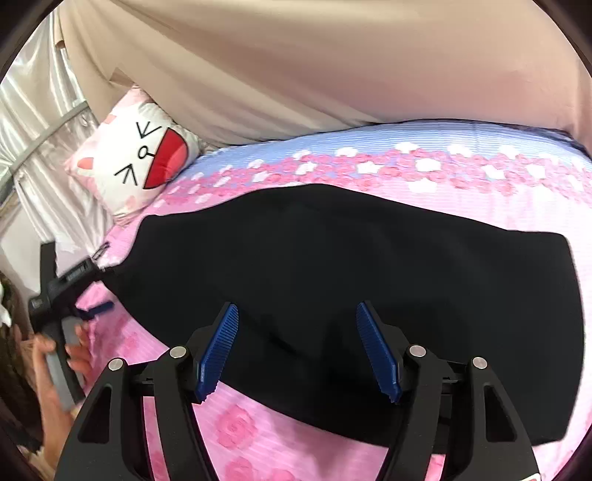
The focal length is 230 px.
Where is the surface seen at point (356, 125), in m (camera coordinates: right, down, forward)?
(0.116, -0.244, 0.393)

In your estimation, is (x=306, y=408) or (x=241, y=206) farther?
(x=241, y=206)

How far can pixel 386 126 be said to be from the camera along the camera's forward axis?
367 mm

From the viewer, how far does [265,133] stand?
480mm

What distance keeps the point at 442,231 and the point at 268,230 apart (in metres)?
0.177

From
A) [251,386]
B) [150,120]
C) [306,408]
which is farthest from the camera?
[150,120]

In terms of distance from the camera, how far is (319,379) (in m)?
0.138

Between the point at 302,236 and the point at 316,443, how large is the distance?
0.592 ft

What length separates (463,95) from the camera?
0.220 meters

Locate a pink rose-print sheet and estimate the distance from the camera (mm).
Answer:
(237, 426), 131 mm

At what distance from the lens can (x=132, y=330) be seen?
0.236 m

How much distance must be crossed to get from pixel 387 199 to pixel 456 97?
0.240 metres

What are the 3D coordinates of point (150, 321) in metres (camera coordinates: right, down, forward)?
(-0.179, 0.088, 0.224)

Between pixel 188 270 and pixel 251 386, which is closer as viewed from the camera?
pixel 251 386

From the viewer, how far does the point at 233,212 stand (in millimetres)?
285

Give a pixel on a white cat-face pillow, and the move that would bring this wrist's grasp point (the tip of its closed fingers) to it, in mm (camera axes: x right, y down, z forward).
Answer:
(137, 159), offset (-442, -281, 350)

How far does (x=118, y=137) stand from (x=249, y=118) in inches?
15.39

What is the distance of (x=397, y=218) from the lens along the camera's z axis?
0.672 feet

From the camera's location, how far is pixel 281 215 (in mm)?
248
